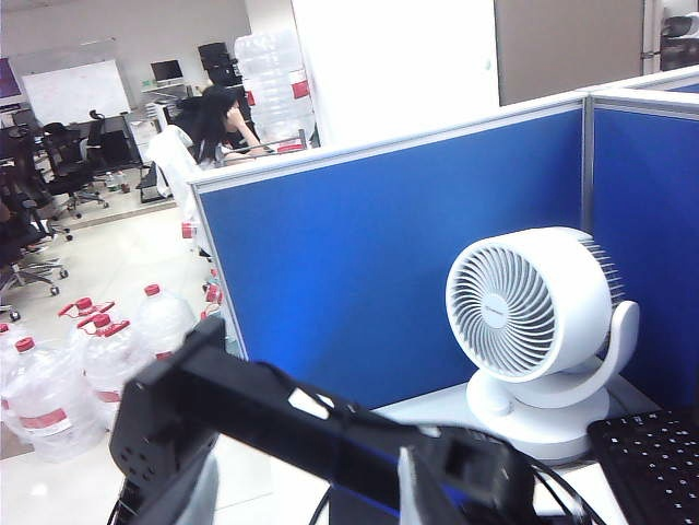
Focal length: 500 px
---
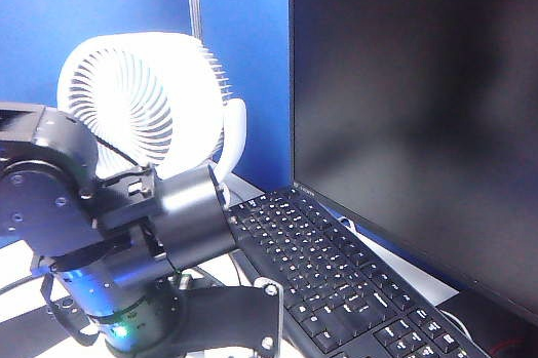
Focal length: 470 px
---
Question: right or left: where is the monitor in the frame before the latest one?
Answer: Left

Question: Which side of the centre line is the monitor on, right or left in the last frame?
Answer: Right

